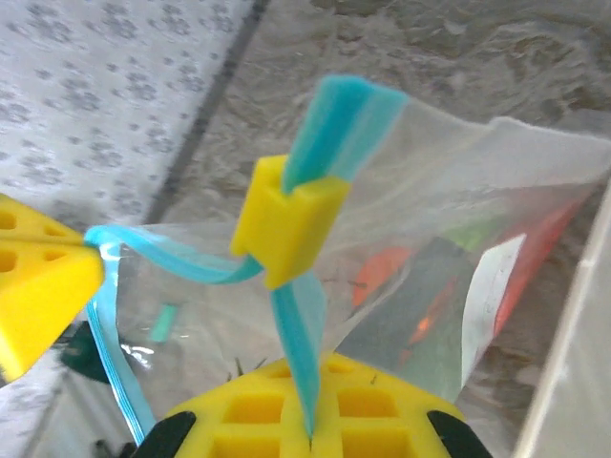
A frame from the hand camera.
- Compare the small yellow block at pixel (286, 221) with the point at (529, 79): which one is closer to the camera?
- The closer one is the small yellow block at pixel (286, 221).
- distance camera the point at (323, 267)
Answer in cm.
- About 40.2 centimetres.
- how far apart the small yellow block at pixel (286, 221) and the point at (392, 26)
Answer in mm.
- Around 484 millimetres.
